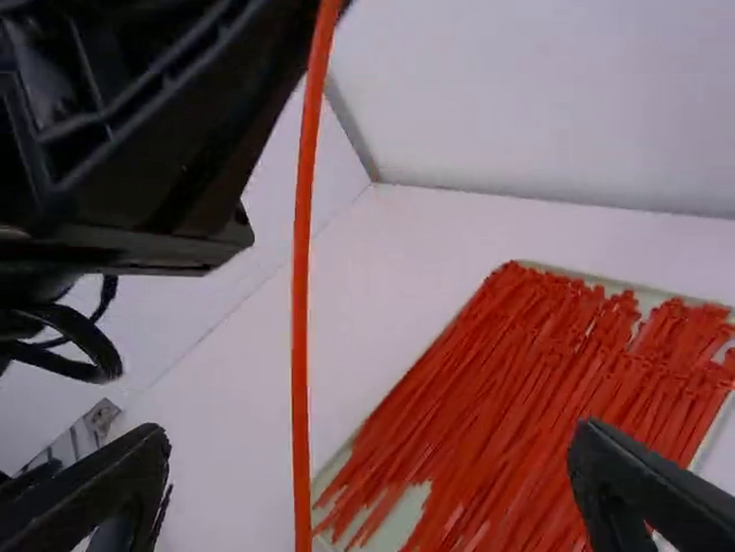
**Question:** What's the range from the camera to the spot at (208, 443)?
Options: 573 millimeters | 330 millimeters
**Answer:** 573 millimeters

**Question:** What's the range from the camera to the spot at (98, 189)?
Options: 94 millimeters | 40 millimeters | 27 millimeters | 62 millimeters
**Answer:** 94 millimeters

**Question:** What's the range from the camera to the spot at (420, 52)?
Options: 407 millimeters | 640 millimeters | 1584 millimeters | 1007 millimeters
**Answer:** 640 millimeters

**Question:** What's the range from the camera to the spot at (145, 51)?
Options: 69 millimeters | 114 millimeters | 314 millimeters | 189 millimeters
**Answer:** 114 millimeters

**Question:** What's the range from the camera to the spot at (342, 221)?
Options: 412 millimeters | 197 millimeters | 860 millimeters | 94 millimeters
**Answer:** 860 millimeters

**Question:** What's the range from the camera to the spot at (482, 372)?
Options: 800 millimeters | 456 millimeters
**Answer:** 456 millimeters

